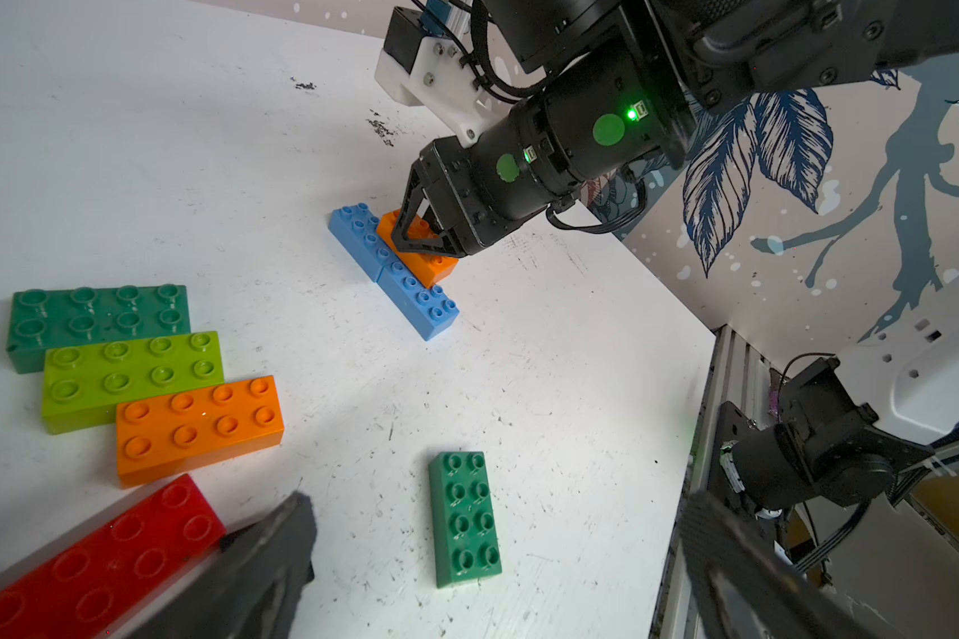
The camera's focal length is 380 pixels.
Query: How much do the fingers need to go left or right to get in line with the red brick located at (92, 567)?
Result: Left by 149 mm
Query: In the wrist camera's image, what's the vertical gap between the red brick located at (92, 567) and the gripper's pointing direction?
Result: Down by 59 mm
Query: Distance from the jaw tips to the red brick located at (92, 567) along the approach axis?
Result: 20 mm
